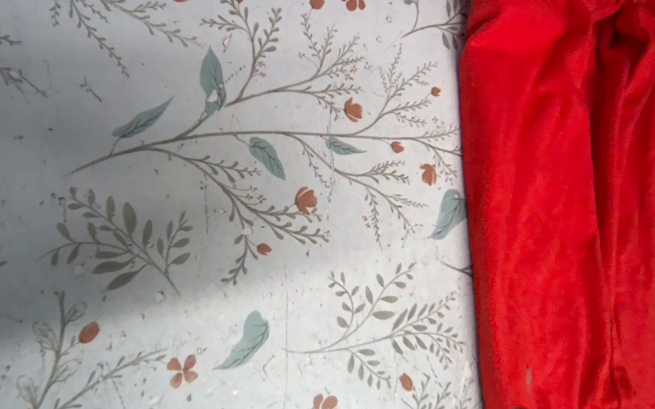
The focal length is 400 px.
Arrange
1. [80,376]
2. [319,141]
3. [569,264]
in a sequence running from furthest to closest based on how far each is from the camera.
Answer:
[569,264] > [319,141] > [80,376]

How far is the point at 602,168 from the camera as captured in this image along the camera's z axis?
11.44 inches

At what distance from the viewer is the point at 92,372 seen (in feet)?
0.475

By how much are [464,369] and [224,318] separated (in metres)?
0.137

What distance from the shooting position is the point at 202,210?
17.0cm

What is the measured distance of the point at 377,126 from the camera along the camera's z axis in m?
0.216

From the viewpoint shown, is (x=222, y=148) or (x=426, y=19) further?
(x=426, y=19)

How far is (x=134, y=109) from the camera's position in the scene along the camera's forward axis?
161mm

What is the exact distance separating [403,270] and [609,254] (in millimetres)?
163

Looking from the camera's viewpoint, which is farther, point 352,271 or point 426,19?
point 426,19

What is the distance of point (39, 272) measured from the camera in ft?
0.461

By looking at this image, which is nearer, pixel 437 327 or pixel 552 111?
pixel 437 327

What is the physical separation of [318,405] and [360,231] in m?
0.080

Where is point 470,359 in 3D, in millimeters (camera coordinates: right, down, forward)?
(79, 82, 227)

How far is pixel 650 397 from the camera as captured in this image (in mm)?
281

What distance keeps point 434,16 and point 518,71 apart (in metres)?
0.061

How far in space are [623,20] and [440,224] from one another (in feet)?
0.679

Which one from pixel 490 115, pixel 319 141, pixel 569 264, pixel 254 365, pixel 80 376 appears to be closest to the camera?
pixel 80 376

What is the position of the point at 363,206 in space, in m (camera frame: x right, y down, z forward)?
(0.018, 0.001, 0.206)

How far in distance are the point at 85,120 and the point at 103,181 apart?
0.024 metres

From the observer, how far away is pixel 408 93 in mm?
227

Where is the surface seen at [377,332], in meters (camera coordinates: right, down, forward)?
(0.024, 0.060, 0.201)

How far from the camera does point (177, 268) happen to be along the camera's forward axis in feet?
0.533
